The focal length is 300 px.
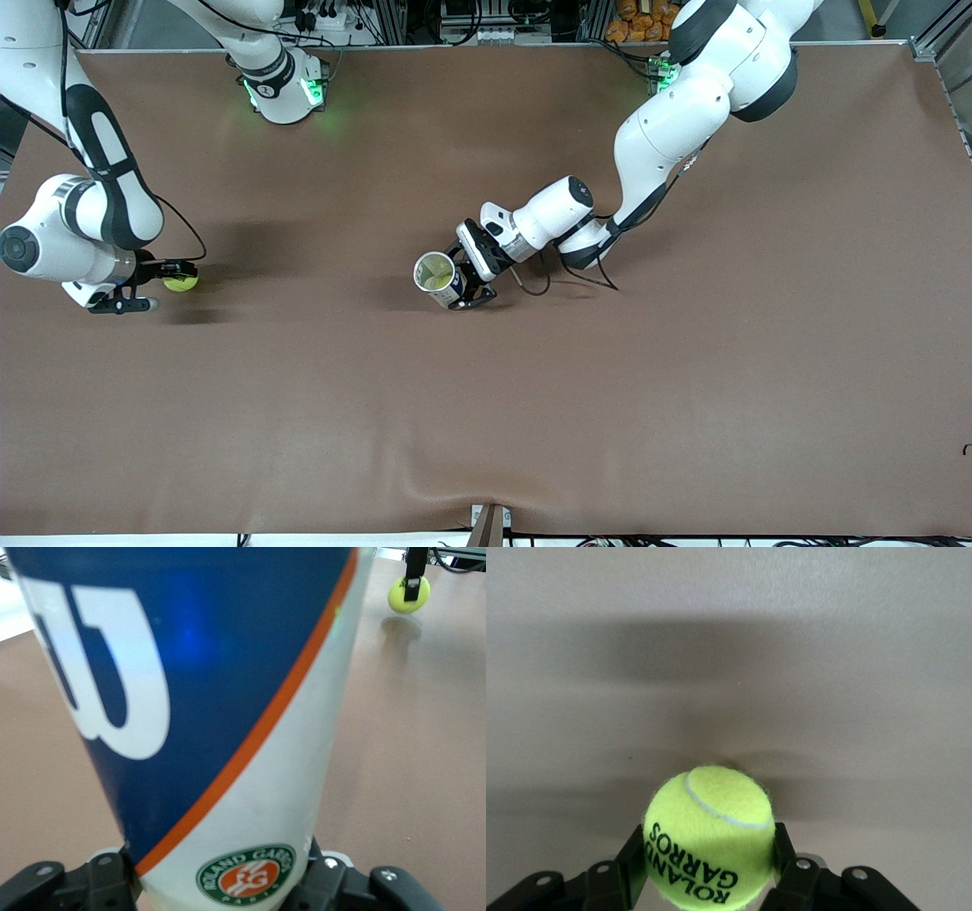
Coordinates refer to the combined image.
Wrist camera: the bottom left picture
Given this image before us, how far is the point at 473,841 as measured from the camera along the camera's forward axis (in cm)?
22.9

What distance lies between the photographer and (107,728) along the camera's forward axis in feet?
0.210

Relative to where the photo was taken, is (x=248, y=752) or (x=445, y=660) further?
(x=445, y=660)

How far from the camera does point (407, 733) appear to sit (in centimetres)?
32.2

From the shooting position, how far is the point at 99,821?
0.227 meters

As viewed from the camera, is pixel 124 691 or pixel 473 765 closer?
pixel 124 691

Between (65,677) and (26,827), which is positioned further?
(26,827)

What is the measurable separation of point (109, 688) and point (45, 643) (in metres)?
0.017

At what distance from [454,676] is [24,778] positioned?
53.4 cm

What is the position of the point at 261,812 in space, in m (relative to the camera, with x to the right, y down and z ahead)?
(0.004, 0.020, 0.074)

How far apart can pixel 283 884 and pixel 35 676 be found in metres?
0.414

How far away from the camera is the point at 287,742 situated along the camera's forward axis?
0.067 metres

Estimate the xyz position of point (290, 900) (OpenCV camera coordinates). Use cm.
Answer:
(1.3, 4.9, 8.5)

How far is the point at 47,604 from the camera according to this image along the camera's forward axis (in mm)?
54

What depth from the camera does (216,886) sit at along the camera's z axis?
0.284 ft

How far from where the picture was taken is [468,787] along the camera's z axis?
26.9 centimetres
